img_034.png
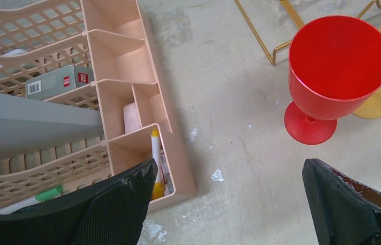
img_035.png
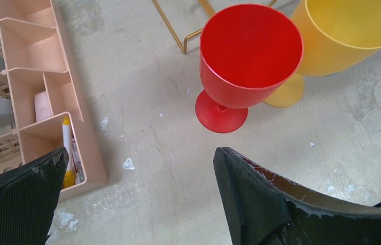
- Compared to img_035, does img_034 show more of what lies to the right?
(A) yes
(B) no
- B
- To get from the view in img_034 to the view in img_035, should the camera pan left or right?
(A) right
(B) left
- A
